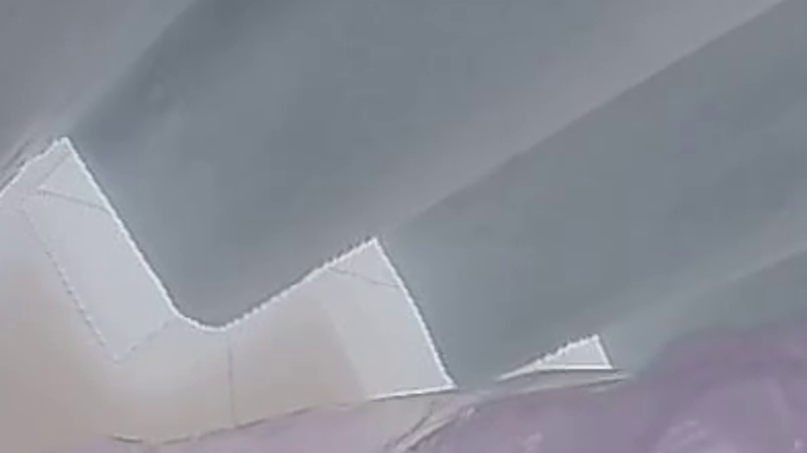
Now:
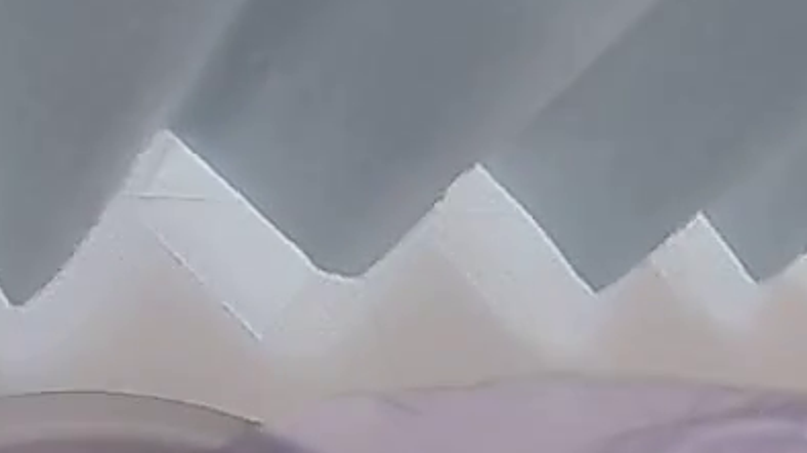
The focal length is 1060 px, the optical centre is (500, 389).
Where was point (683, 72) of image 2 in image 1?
[587, 199]
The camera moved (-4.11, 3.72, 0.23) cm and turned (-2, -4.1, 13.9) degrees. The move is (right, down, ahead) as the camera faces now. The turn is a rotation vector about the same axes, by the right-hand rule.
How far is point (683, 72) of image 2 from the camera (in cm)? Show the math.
Match in image 1: (587, 199)
Lens distortion: too large to triangulate
Depth ~ 57.2 cm
